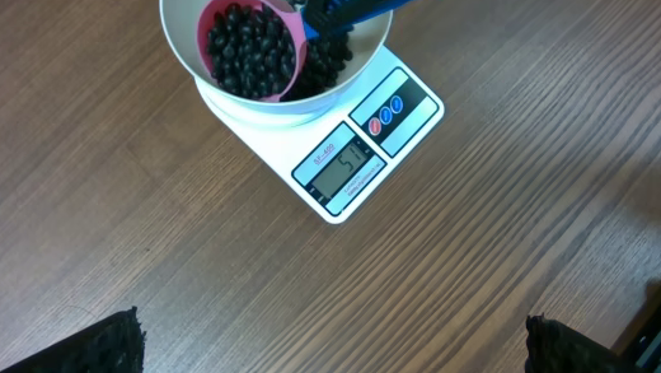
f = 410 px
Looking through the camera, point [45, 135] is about 38.3 centimeters away.
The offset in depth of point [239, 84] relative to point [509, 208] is -7.8 centimeters.
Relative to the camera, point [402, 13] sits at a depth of 40.8 centimeters.
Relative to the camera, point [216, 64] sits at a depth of 29.3 centimeters.
